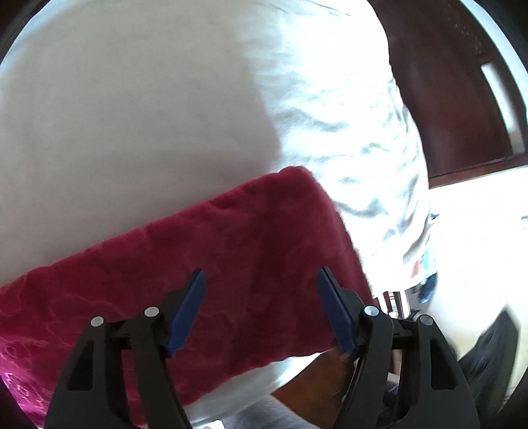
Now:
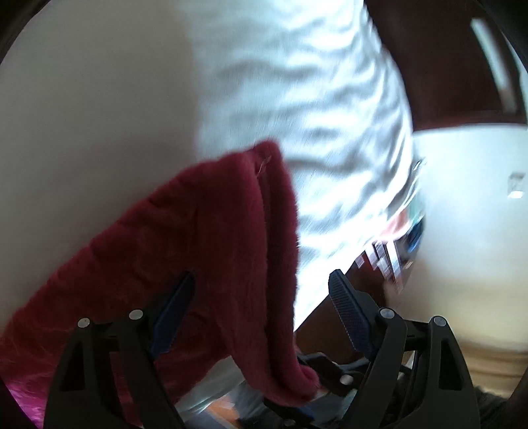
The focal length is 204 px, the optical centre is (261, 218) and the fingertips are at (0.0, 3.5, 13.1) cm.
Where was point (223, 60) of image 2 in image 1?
[276, 106]
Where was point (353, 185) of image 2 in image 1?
[374, 229]
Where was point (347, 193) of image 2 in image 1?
[370, 235]
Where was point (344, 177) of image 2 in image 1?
[367, 220]
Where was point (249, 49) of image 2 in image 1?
[296, 99]
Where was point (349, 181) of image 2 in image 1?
[371, 224]
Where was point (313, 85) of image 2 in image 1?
[344, 138]
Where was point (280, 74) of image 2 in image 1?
[319, 125]
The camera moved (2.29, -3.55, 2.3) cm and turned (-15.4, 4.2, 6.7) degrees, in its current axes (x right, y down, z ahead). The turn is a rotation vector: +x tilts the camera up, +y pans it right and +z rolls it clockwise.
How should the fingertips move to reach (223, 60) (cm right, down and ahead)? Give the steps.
In image 1: (276, 106)
Lens distortion: too large to triangulate
Depth by eye ≈ 16.6 cm
Right of the camera ≈ -4.1 cm
Down from the camera ≈ -16.8 cm
Offset = (right, down, depth) - fingertips = (-4.1, -16.8, 16.6) - (0.0, 3.5, 13.1) = (-4.1, -20.3, 3.5) cm
Between the fingers? no
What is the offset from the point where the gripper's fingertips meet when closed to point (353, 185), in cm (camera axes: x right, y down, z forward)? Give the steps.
In image 1: (374, 229)
Lens distortion: too large to triangulate
Depth by eye ≈ 29.0 cm
Right of the camera ≈ 14.1 cm
Down from the camera ≈ -5.1 cm
Offset = (right, down, depth) - fingertips = (14.1, -5.1, 29.0) - (0.0, 3.5, 13.1) = (14.1, -8.6, 15.9) cm
Between the fingers? no
